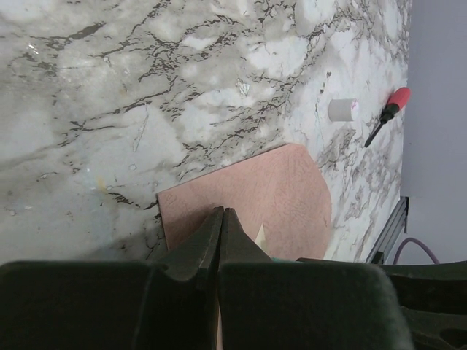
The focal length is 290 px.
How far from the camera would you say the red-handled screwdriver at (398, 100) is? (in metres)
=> 0.416 metres.
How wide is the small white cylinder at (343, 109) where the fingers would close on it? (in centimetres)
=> Best guess: 2.5 centimetres.
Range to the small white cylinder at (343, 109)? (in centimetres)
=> Somewhere near 25.0 centimetres.
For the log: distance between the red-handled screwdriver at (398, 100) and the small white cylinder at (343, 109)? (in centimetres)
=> roughly 22.6 centimetres
